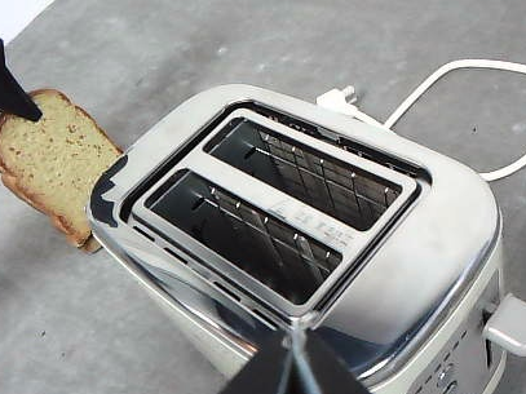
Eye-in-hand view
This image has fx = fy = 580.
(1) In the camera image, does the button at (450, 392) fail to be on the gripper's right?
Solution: no
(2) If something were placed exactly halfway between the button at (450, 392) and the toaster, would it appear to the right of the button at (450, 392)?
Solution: no
